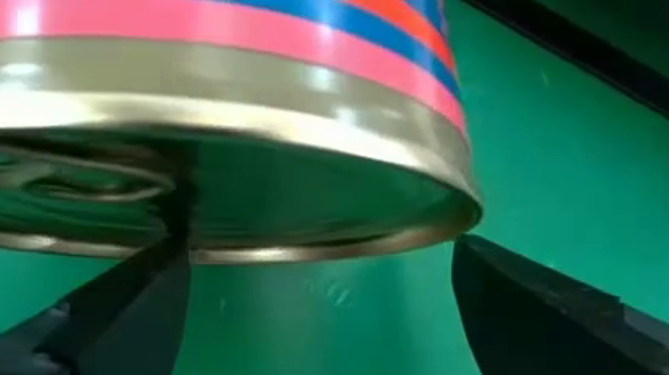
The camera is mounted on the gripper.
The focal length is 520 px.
From the lens, the surface at (523, 304) is about 3.5 in away.
The camera sees the surface at (602, 108) at a depth of 6.3 in.
The range from the camera to the surface at (26, 345) is 2.3 in.
Relative to the camera, the surface at (664, 342) sits at a depth of 2.7 in.
